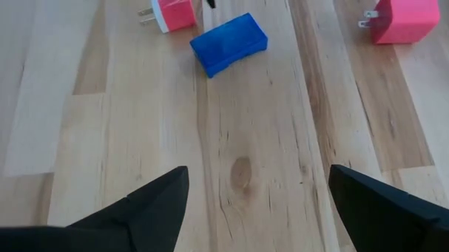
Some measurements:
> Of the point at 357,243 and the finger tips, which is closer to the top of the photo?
the finger tips
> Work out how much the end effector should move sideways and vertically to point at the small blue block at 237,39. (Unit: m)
0.014 to the left, 0.060 up
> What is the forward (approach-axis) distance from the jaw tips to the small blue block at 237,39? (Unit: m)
0.133
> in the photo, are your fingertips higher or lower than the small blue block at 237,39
lower
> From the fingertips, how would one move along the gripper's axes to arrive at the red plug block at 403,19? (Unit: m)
0.122 to the right, 0.075 up, 0.120 forward
